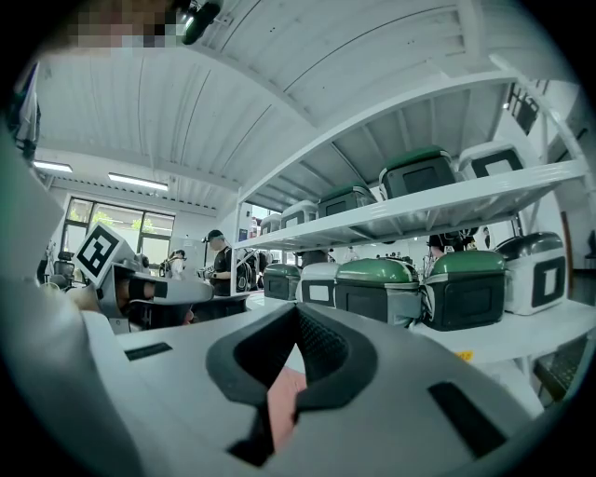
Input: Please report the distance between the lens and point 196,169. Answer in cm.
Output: Around 214.9 cm
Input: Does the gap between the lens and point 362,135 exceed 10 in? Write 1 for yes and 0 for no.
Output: 1
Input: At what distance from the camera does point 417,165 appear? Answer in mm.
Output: Around 379 mm
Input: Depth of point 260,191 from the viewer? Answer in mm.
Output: Around 1110 mm
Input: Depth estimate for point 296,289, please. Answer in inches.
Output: Around 33.3 in
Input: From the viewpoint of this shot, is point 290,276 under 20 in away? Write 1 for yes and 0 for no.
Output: 0
